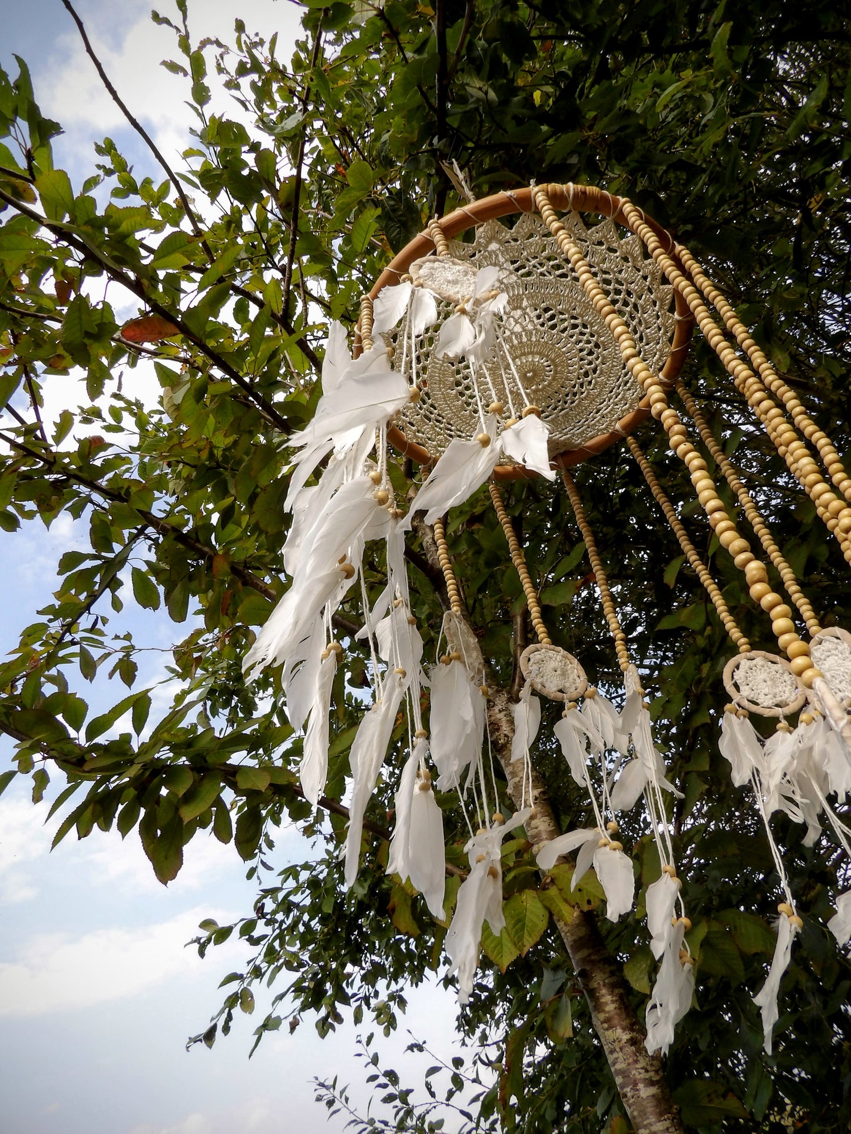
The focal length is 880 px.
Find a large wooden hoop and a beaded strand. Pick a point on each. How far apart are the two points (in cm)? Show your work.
Large wooden hoop: at (525, 204), depth ≈ 89.2 cm
Beaded strand: at (686, 451), depth ≈ 65.5 cm
Offset across the image ≈ 29.7 cm
Depth offset = 89.2 - 65.5 = 23.7 cm
Total distance = √(offset across the image² + depth offset²) = √(29.7² + 23.7²) = 38.0 cm
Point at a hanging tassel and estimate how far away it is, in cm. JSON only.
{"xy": [368, 765], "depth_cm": 65.3}
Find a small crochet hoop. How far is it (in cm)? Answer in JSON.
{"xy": [778, 694], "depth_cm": 75.3}
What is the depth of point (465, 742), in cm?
78.2
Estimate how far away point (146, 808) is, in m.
1.05
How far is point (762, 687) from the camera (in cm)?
76.1
